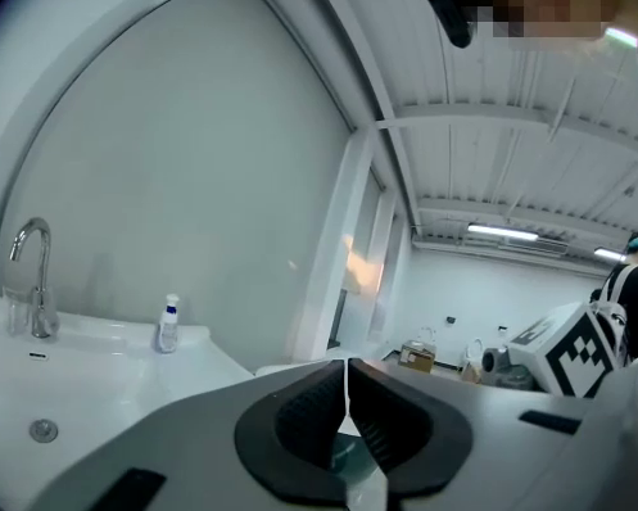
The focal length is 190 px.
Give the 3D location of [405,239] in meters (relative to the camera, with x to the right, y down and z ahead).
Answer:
(1.472, -0.293, 3.132)

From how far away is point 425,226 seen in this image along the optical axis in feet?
10.898

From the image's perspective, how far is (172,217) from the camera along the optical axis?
63.1cm

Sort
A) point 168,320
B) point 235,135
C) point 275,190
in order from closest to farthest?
point 168,320
point 235,135
point 275,190

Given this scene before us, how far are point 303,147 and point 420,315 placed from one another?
11.464 feet

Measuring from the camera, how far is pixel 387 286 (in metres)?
2.755

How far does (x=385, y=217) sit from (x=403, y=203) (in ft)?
2.334

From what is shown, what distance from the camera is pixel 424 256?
3569 mm

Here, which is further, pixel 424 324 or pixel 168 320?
pixel 424 324

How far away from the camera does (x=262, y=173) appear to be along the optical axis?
3.100ft

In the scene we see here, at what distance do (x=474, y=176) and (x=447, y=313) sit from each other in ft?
8.141

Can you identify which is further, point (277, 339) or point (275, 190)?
point (277, 339)

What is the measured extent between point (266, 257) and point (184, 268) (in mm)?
425

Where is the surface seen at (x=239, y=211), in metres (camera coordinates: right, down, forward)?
(-0.367, -0.204, 0.872)

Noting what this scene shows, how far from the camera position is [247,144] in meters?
0.841

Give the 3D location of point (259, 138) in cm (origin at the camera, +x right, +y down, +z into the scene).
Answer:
(-30.3, -58.3, 89.1)

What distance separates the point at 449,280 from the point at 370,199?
2457 millimetres

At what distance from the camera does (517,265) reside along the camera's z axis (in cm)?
257.3

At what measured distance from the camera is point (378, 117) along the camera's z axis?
5.156 feet

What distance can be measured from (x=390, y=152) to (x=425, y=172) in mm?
612

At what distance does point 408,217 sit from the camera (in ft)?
10.432

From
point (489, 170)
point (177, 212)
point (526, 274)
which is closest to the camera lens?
point (177, 212)

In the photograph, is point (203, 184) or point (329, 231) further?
point (329, 231)
